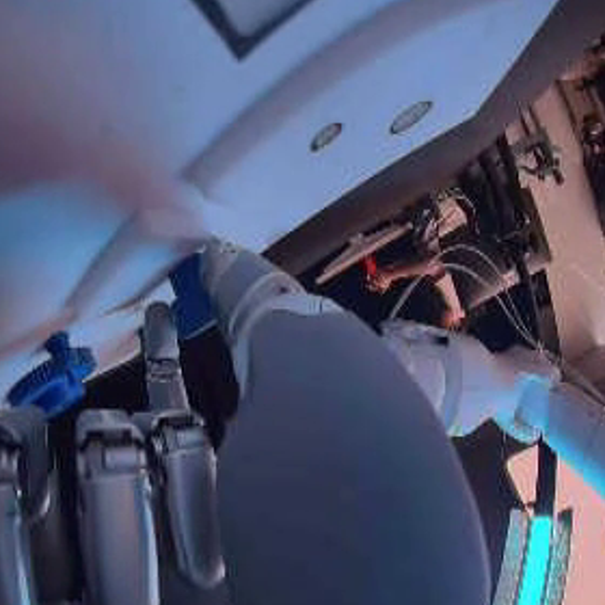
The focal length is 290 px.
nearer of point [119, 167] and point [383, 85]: point [119, 167]
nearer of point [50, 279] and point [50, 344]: point [50, 279]
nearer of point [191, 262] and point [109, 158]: point [109, 158]
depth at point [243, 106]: 7 cm
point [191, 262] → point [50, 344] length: 7 cm
